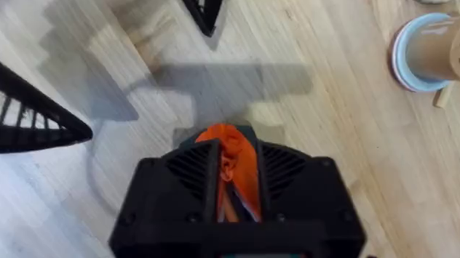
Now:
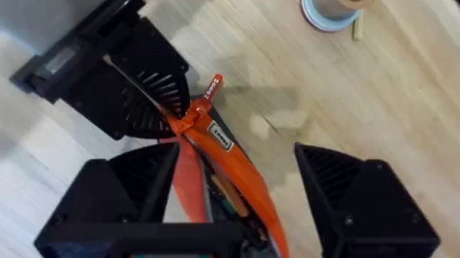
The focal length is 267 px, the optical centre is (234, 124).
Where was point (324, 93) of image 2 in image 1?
[383, 158]
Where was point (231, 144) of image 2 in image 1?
moved
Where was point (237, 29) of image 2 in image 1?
[309, 59]
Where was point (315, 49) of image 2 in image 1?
[388, 106]
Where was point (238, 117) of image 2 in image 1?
hidden
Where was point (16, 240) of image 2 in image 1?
out of view
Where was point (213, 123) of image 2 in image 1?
moved
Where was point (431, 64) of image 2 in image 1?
out of view
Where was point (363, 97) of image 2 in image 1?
[423, 172]
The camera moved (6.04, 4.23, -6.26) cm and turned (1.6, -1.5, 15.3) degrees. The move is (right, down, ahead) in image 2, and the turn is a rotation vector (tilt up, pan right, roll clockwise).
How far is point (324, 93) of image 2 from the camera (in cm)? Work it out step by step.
In image 1: (383, 158)
Lens distortion: small
Corrected for the turn = (383, 158) rotated by (-1.6, 1.5, -15.3) degrees = (397, 124)
Shift in x = 397 - 324 = 73 px
Pixels from centre = 397 - 234 = 163 px
Depth = (focal length * move right - pixels from centre * move ahead) / shift = (267 * 6.04 - 163 * (-6.26)) / 73 = (1612.68 - (-1020.38)) / 73 = 2633.06 / 73 = 36.1 cm
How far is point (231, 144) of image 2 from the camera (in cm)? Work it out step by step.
In image 1: it moved, so can't triangulate
Estimated depth ~ 27.6 cm
